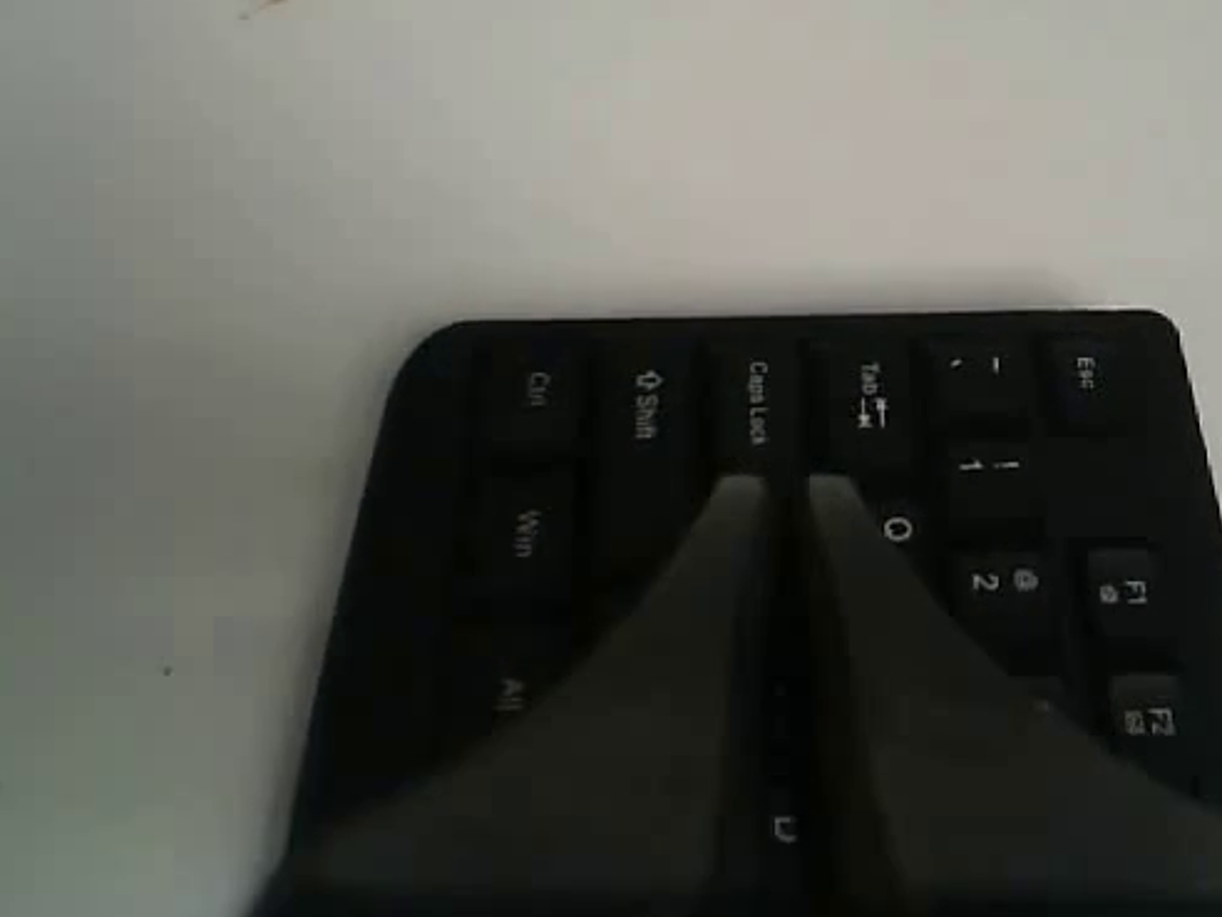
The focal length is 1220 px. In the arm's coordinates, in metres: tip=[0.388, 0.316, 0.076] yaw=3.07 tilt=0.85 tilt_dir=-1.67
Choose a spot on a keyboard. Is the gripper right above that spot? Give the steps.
Keyboard: at (550, 485)
Spot straight below the gripper: (743, 750)
Error right in the image ≈ -0.033 m
Error up in the image ≈ 0.037 m
Image right, in the arm's axes = (cos(yaw), sin(yaw)) = (cos(3.07), sin(3.07)) = (-0.997, 0.072)
Image up, in the arm's axes = (-sin(yaw), cos(yaw)) = (-0.072, -0.997)
Move = error right * image right + error up * image up = -0.033 * (-0.997, 0.072) + 0.037 * (-0.072, -0.997) = (0.030, -0.039) m
Target = tip + move = (0.388, 0.316) + (0.030, -0.039) = (0.418, 0.277) m
Length of the move = sqrt(0.030^2 + (-0.039)^2) = 0.049 m
Lined up (within 0.02 m)? 0.049 >= 0.02, so no
